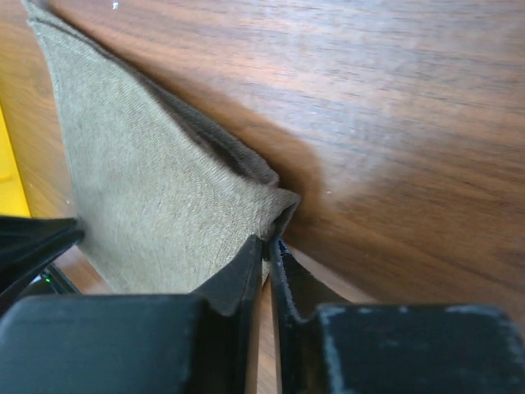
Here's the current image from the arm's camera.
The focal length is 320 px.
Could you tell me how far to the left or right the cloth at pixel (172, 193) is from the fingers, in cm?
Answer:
6.0 cm left
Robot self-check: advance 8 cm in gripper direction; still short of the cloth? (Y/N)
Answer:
N
